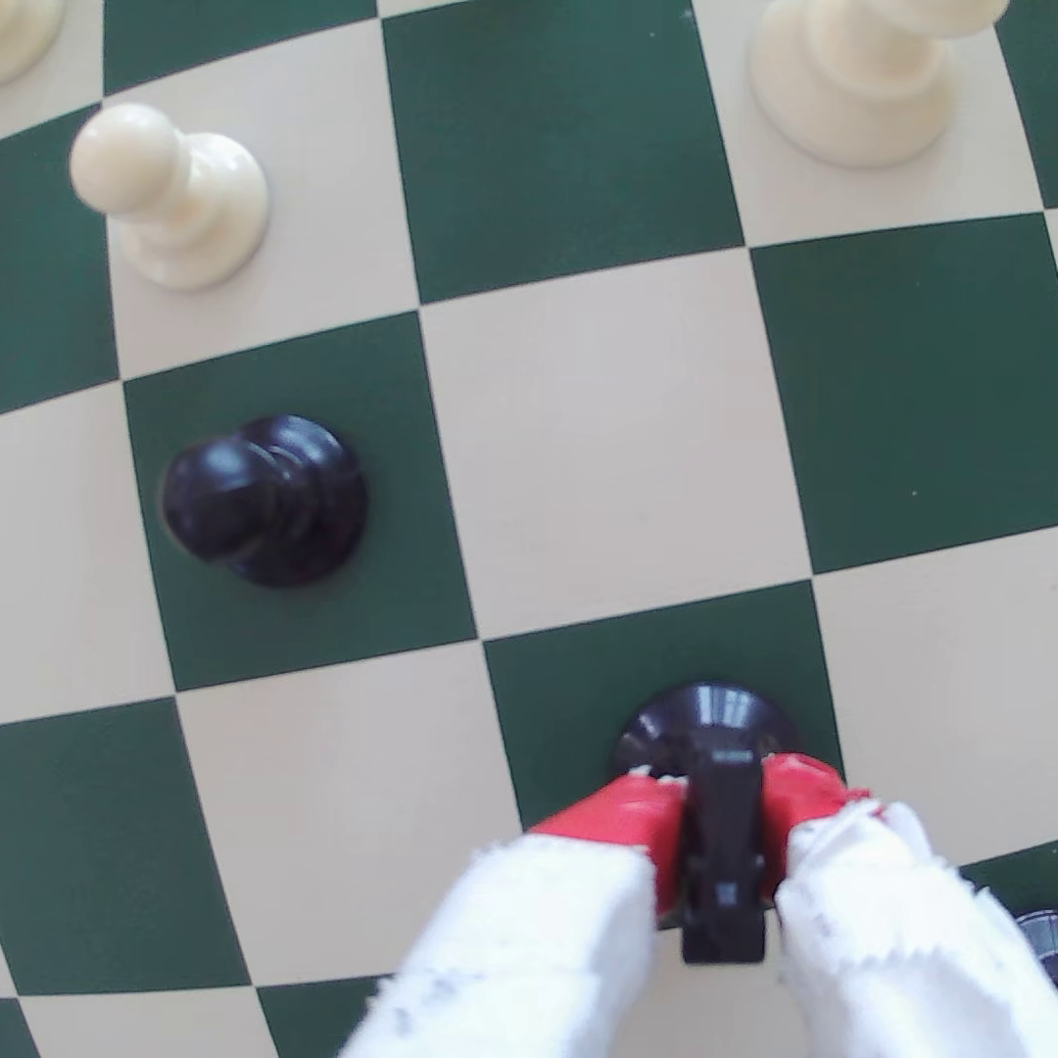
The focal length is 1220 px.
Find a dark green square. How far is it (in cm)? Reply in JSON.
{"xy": [924, 354], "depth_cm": 13.3}
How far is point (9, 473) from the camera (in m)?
0.13
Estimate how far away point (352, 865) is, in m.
0.13
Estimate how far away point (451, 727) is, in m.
0.13
